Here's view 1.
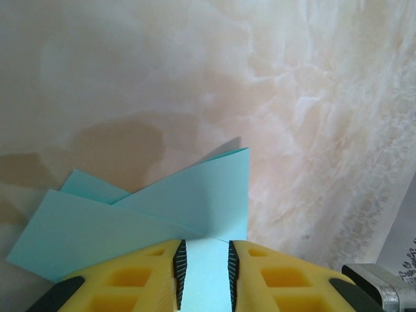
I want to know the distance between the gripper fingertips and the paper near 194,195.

~0.9 inches

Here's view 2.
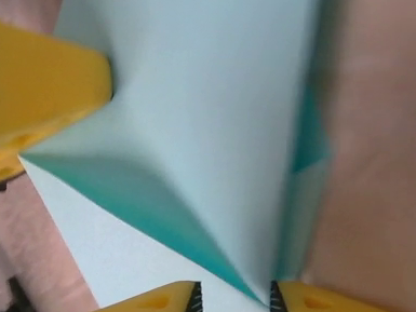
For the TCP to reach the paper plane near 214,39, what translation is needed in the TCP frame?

0.2 inches to the left / 2.0 inches up / 1.2 inches forward

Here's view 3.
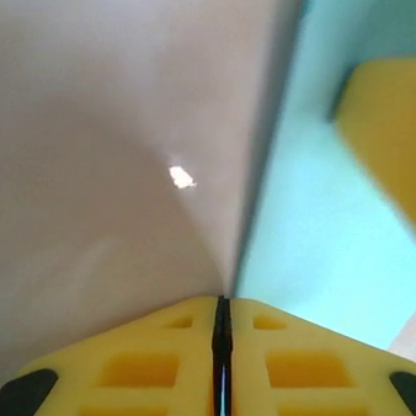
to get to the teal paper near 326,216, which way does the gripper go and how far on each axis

0.9 inches to the right / 0.5 inches up / 0.7 inches forward

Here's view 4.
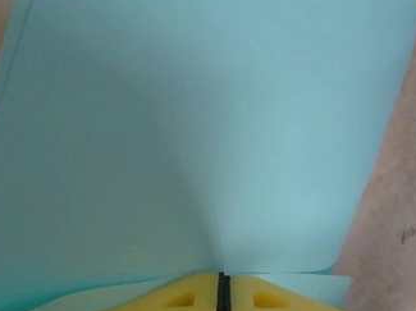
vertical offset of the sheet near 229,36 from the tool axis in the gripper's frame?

1.9 inches up

